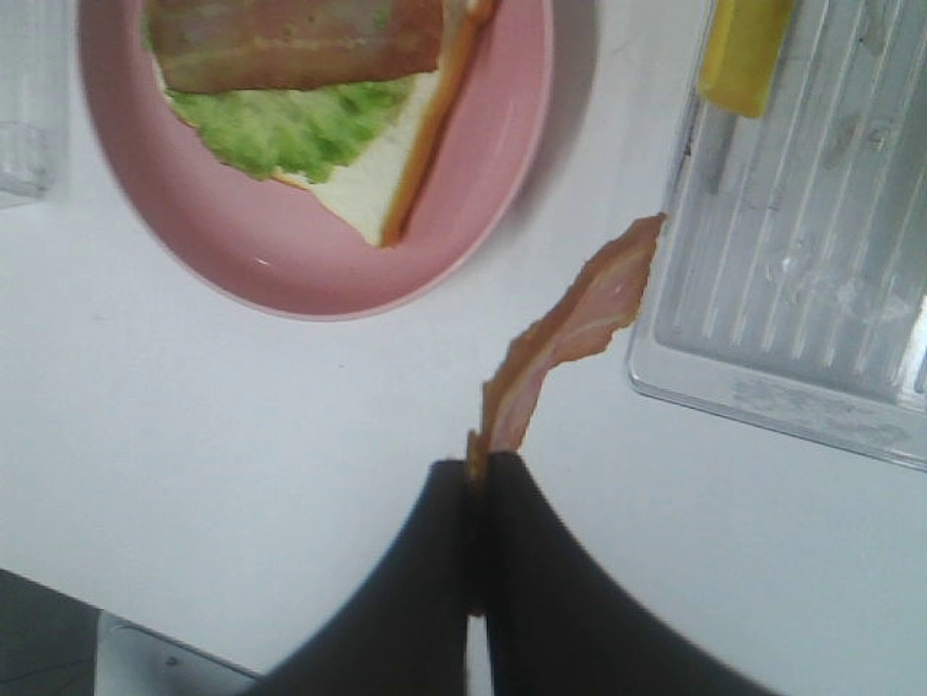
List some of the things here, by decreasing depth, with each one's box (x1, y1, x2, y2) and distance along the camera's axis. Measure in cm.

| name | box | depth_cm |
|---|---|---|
| clear plastic container | [0, 0, 68, 207] | 35.0 |
| pink plate | [80, 0, 553, 319] | 32.8 |
| green lettuce leaf | [167, 77, 413, 183] | 29.7 |
| white bread slice | [274, 0, 495, 246] | 29.1 |
| clear plastic tray | [629, 0, 927, 468] | 27.7 |
| yellow handle utensil | [698, 0, 795, 119] | 22.9 |

